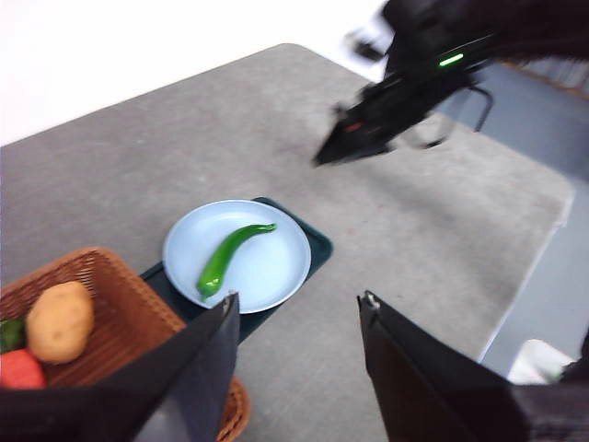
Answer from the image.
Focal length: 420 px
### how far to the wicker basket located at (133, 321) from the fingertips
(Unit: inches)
16.6 in

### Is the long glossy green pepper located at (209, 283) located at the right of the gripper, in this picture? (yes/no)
no

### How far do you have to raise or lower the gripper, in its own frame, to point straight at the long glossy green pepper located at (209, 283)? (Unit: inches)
7.7 in down

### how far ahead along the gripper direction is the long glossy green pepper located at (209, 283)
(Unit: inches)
14.5 in

